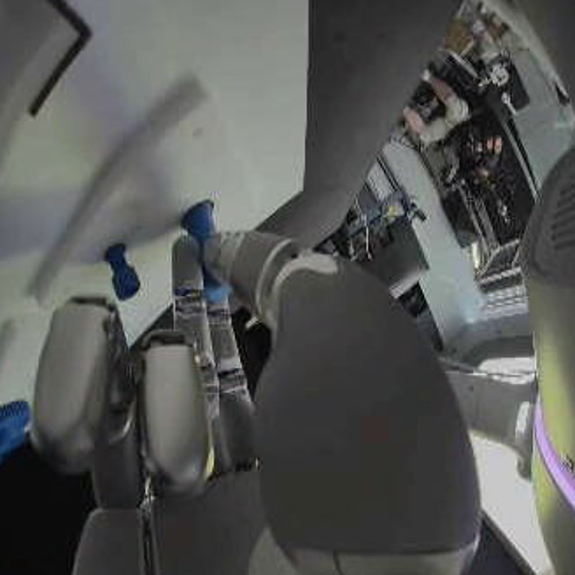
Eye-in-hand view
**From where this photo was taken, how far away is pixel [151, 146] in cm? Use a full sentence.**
From the look of it, pixel [151, 146] is 7.6 centimeters from the camera.

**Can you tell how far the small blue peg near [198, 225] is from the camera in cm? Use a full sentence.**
The distance between the lens and the small blue peg near [198, 225] is 12.2 centimeters.

